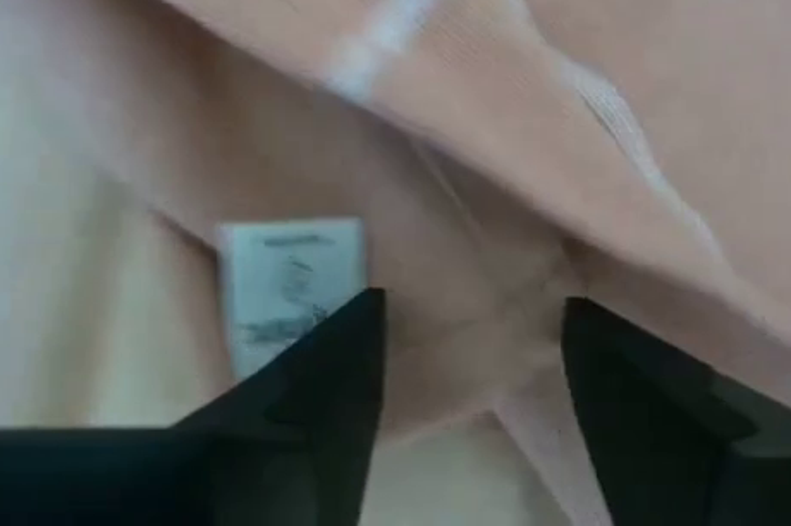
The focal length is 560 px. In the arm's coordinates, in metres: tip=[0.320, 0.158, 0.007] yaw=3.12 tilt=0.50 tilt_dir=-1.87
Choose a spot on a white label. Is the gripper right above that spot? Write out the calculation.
White label: pixel (291, 294)
Spot straight below the gripper: (477, 314)
Gap right in the picture ≈ -0.036 m
Gap up in the picture ≈ 0.004 m
Picture right, in the arm's axes = (cos(yaw), sin(yaw)) = (cos(3.12), sin(3.12)) = (-1.000, 0.022)
Picture up, in the arm's axes = (-sin(yaw), cos(yaw)) = (-0.022, -1.000)
Move = gap right × picture right + gap up × picture up = -0.036 × (-1.000, 0.022) + 0.004 × (-0.022, -1.000) = (0.036, -0.005) m
Target = tip + move = (0.320, 0.158) + (0.036, -0.005) = (0.356, 0.153) m
Length of the move = √(0.036² + (-0.005)²) = 0.036 m
Lined up (within 0.02 m)? 0.036 ≥ 0.02, so no
